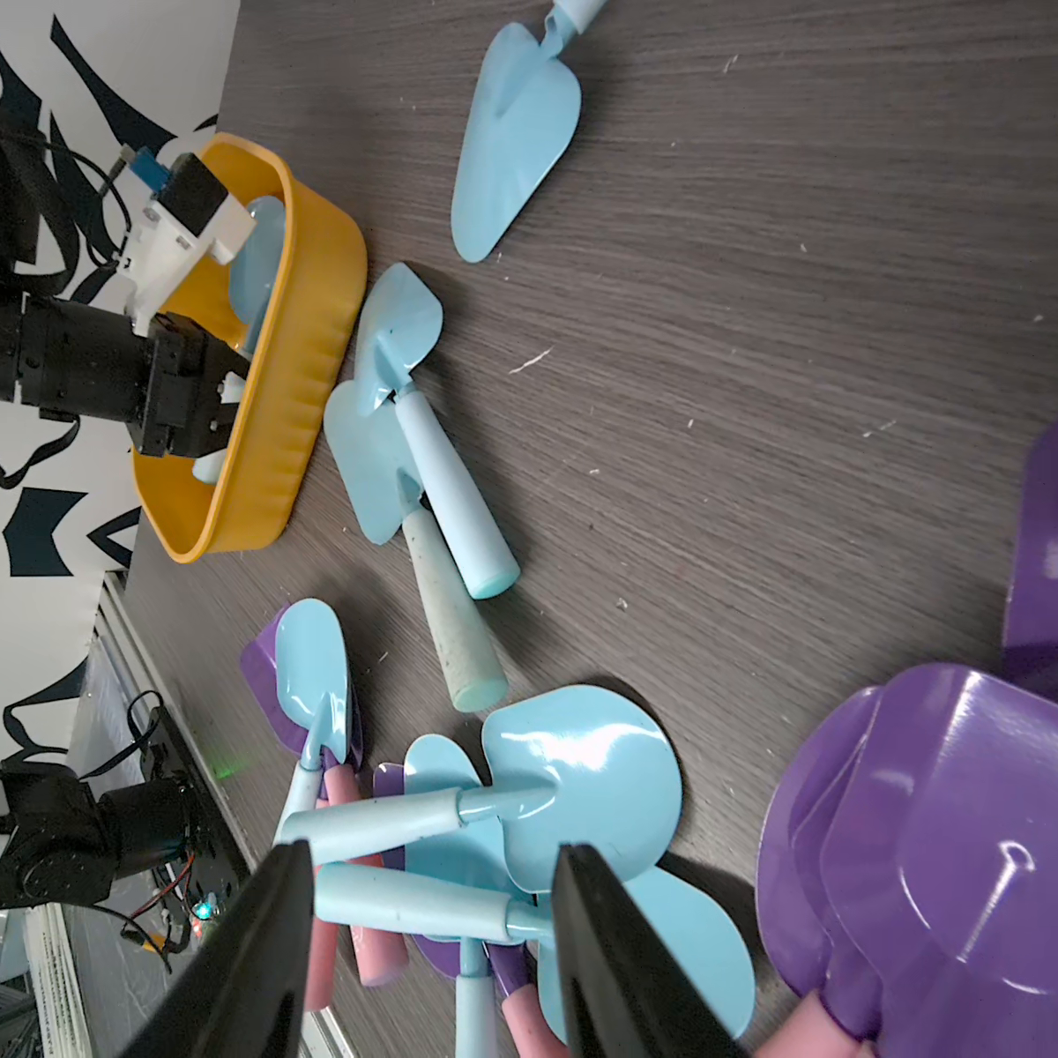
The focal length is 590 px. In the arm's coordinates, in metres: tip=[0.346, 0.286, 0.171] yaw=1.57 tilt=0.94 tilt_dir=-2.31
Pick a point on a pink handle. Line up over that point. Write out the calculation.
Pink handle: pixel (382, 953)
Spot straight below the gripper: (766, 732)
Error right in the image ≈ -0.172 m
Error up in the image ≈ -0.120 m
Image right, in the arm's axes = (cos(yaw), sin(yaw)) = (cos(1.57), sin(1.57)) = (0.001, 1.000)
Image up, in the arm's axes = (-sin(yaw), cos(yaw)) = (-1.000, 0.001)
Move = error right × image right + error up × image up = -0.172 × (0.001, 1.000) + (-0.120) × (-1.000, 0.001) = (0.120, -0.172) m
New position = tip + move = (0.346, 0.286) + (0.120, -0.172) = (0.466, 0.114) m
Distance to move = √(0.120² + (-0.172)²) = 0.210 m
Lined up before the move (within 0.02 m)? 0.210 ≥ 0.02, so no
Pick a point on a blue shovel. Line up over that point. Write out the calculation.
Blue shovel: pixel (582, 758)
Spot straight below the gripper: (766, 732)
Error right in the image ≈ -0.070 m
Error up in the image ≈ -0.019 m
Image right, in the arm's axes = (cos(yaw), sin(yaw)) = (cos(1.57), sin(1.57)) = (0.001, 1.000)
Image up, in the arm's axes = (-sin(yaw), cos(yaw)) = (-1.000, 0.001)
Move = error right × image right + error up × image up = -0.070 × (0.001, 1.000) + (-0.019) × (-1.000, 0.001) = (0.019, -0.070) m
New position = tip + move = (0.346, 0.286) + (0.019, -0.070) = (0.365, 0.216) m
Distance to move = √(0.019² + (-0.070)²) = 0.073 m
Lined up before the move (within 0.02 m)? 0.073 ≥ 0.02, so no
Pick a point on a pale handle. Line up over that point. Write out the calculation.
Pale handle: pixel (476, 541)
Spot straight below the gripper: (766, 732)
Error right in the image ≈ -0.110 m
Error up in the image ≈ 0.066 m
Image right, in the arm's axes = (cos(yaw), sin(yaw)) = (cos(1.57), sin(1.57)) = (0.001, 1.000)
Image up, in the arm's axes = (-sin(yaw), cos(yaw)) = (-1.000, 0.001)
Move = error right × image right + error up × image up = -0.110 × (0.001, 1.000) + 0.066 × (-1.000, 0.001) = (-0.066, -0.110) m
New position = tip + move = (0.346, 0.286) + (-0.066, -0.110) = (0.280, 0.176) m
Distance to move = √((-0.066)² + (-0.110)²) = 0.128 m
Lined up before the move (within 0.02 m)? 0.128 ≥ 0.02, so no
